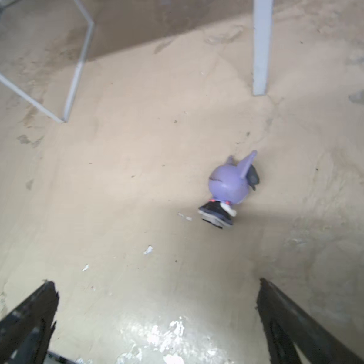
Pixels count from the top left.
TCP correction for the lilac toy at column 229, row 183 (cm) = right: 6; up: 1
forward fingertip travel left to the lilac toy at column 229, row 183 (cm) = 8
